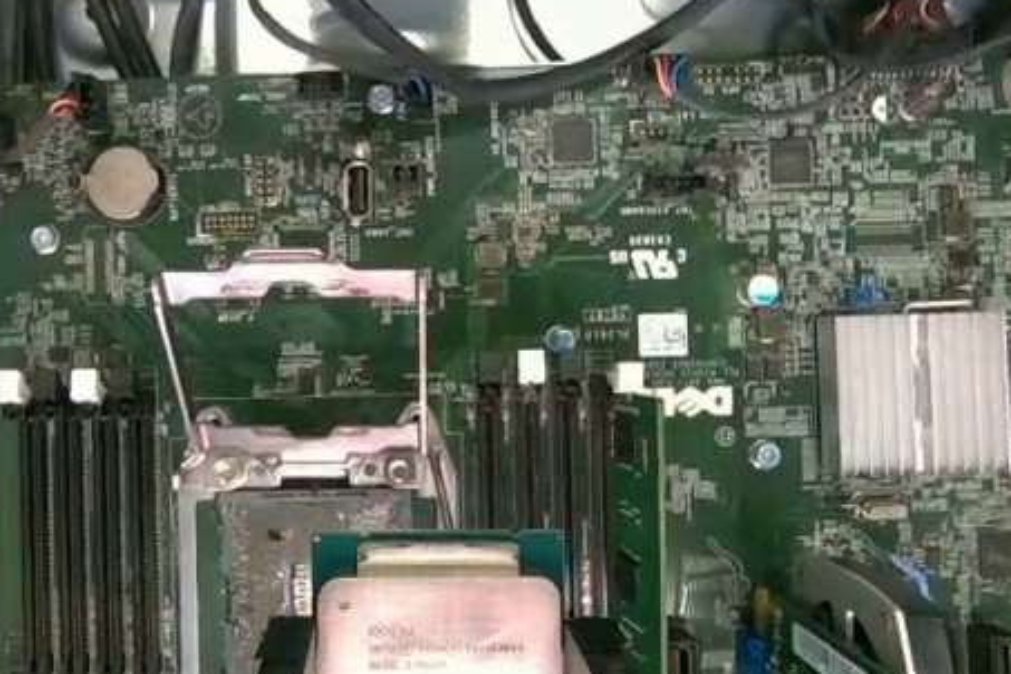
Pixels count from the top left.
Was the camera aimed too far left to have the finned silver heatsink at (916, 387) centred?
yes

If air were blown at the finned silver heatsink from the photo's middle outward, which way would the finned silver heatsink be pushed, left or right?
right

